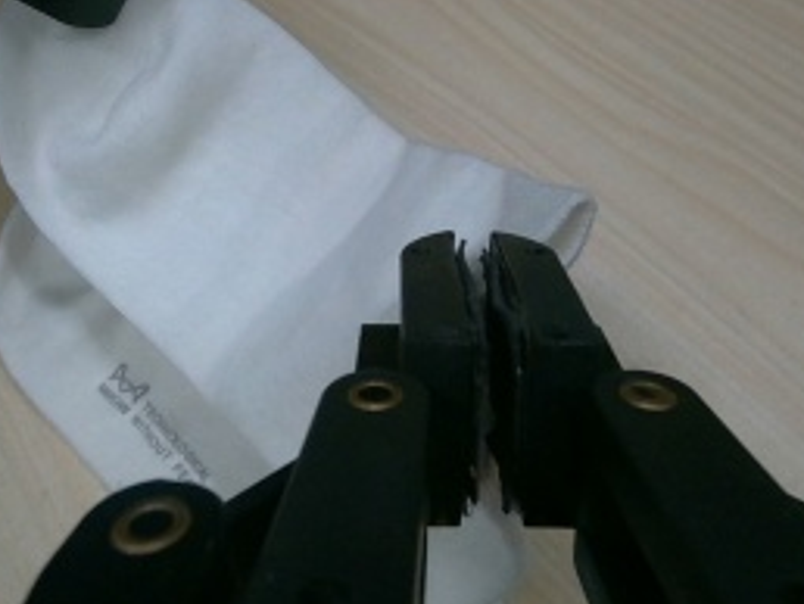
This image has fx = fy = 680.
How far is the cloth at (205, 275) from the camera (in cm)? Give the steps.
True span ≈ 12.8 cm
Endpoints: (93, 469), (325, 70)
Span in pixels = √((325 − 93)² + (469 − 70)²) = 462 px
Depth = focal length × true span ÷ span in pixels = 680 × 12.8 ÷ 462 = 18.8 cm
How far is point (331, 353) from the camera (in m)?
0.14
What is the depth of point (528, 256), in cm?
9.8
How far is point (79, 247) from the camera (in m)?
0.17
